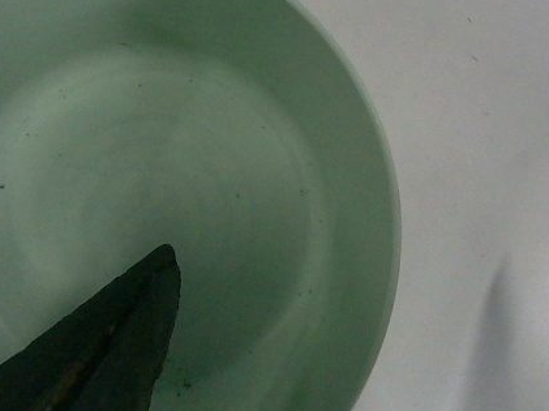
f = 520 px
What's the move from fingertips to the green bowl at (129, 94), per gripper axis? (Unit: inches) 2.7 in left; 0.5 in up; 1.9 in forward
